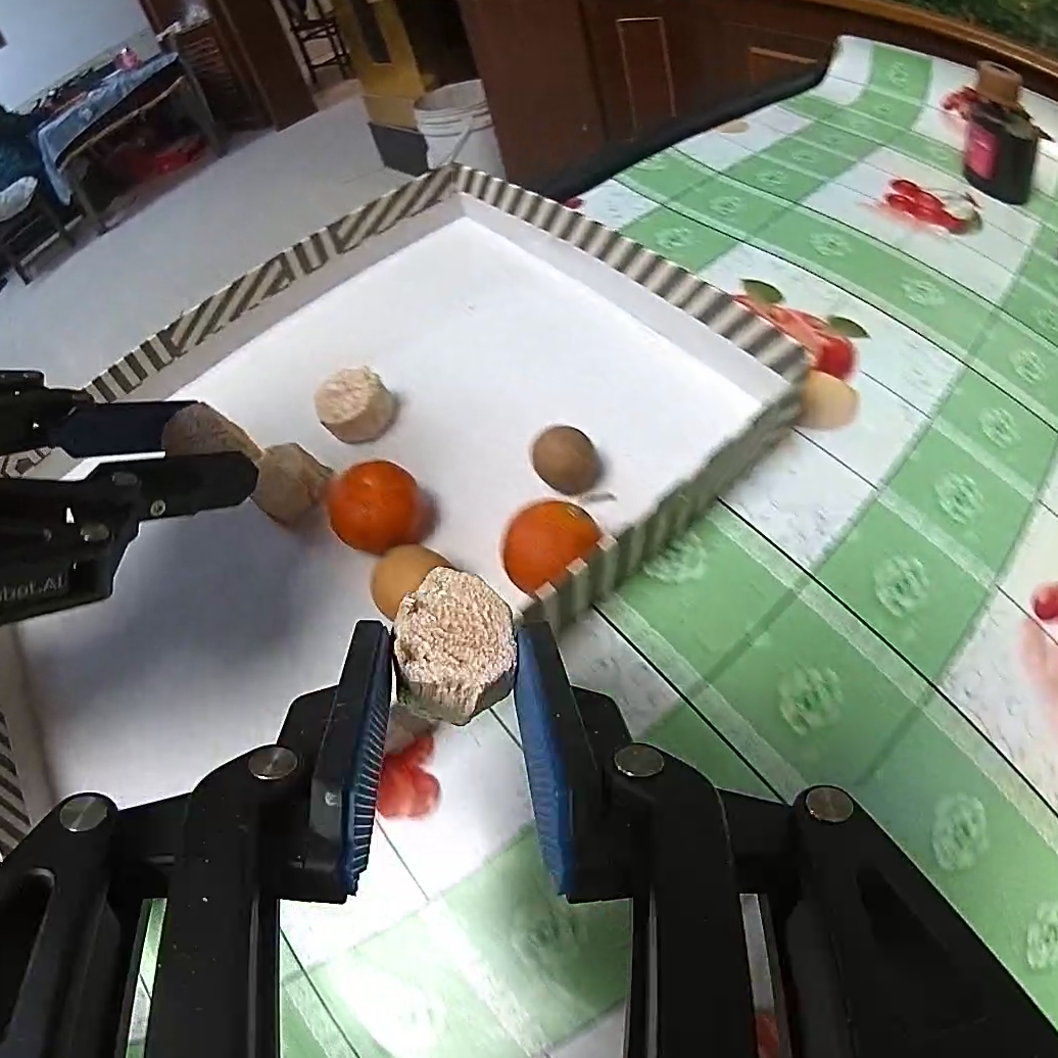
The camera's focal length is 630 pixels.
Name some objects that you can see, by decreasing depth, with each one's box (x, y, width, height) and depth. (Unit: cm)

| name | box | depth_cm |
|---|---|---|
| white bucket | [414, 80, 90, 97] | 164.2 |
| brown round fruit | [531, 426, 69, 69] | 20.9 |
| brown round fruit | [327, 460, 99, 95] | 20.9 |
| brown round fruit | [371, 544, 80, 77] | 19.5 |
| brown round fruit | [501, 500, 99, 93] | 18.3 |

